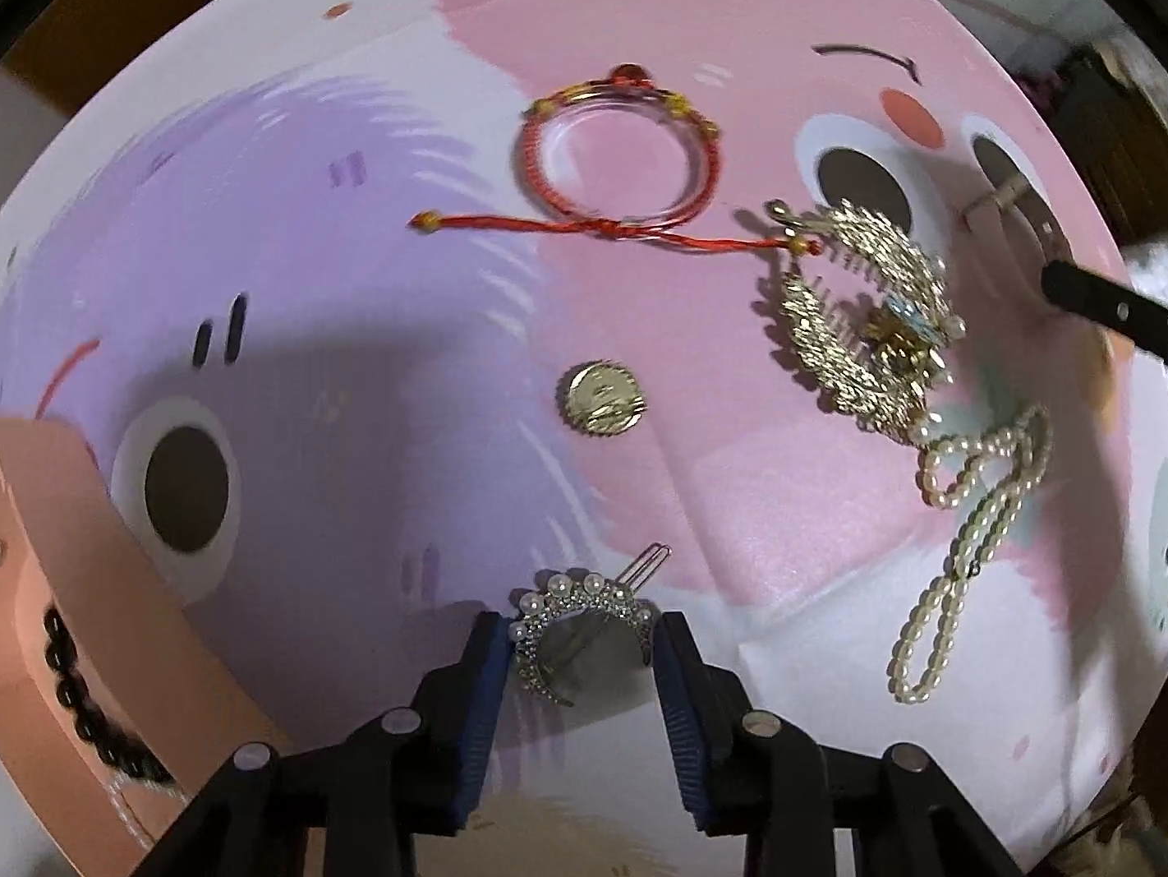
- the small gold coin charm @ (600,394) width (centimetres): 2
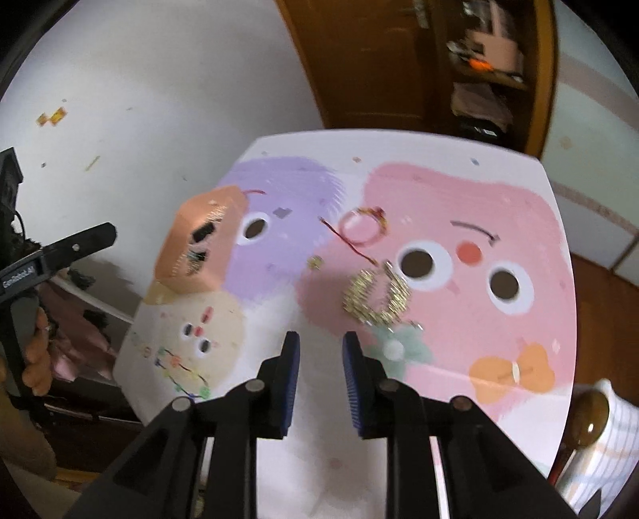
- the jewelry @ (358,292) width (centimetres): 7
